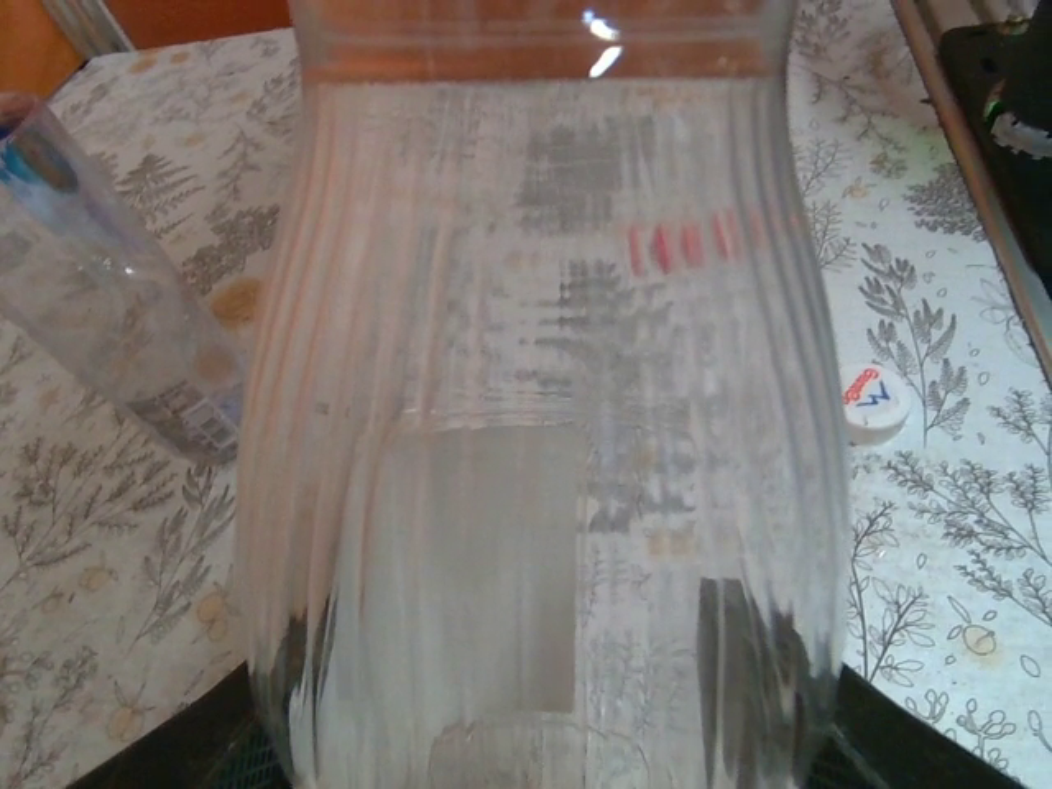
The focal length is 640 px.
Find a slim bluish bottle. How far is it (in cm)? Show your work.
Location: (99, 313)
Edge pixels: (44, 349), (163, 253)
Size in the image = sqrt((163 - 44)^2 + (349 - 253)^2) = 153 px
Real size ≈ 5.4 cm
Distance from the camera = focal length * real size / size in the image = 640 * 5.4 / 153 = 22.6 cm
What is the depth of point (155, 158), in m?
0.486
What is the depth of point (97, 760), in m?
0.228
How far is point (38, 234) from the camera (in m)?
0.199
